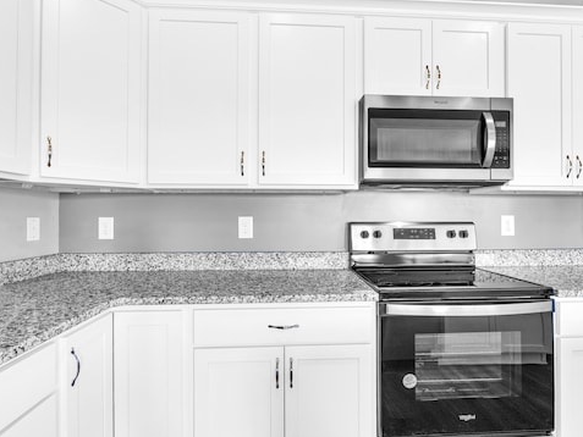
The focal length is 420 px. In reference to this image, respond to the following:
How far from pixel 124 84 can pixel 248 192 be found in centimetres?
81

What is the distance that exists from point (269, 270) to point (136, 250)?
0.74 m

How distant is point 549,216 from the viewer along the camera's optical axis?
2482 mm

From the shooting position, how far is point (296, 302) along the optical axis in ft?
5.63

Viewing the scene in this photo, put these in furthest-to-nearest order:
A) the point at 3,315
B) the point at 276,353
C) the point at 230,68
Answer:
1. the point at 230,68
2. the point at 276,353
3. the point at 3,315

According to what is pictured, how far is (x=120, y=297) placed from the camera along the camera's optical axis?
168 cm

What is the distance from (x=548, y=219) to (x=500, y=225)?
31cm

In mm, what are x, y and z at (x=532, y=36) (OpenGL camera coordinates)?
(1240, 940, -2113)

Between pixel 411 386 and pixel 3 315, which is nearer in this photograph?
pixel 3 315

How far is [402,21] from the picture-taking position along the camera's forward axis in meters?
2.07

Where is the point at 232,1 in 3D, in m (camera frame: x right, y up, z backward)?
(-0.28, 1.04, -2.01)

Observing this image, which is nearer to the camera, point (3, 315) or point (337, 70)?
point (3, 315)

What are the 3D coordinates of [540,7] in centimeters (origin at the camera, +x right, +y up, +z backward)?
(127, 107, -209)

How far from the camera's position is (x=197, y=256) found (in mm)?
2342

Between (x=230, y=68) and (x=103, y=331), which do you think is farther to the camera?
(x=230, y=68)

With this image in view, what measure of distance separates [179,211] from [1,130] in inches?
40.2

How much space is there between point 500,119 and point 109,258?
215cm

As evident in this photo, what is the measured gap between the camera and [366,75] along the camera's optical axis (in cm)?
207

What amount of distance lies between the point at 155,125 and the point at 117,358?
1.05 metres

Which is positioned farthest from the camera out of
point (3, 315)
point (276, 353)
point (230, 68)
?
point (230, 68)

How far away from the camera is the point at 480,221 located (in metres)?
2.45

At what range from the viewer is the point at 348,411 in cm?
171

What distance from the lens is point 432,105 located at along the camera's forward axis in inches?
79.0
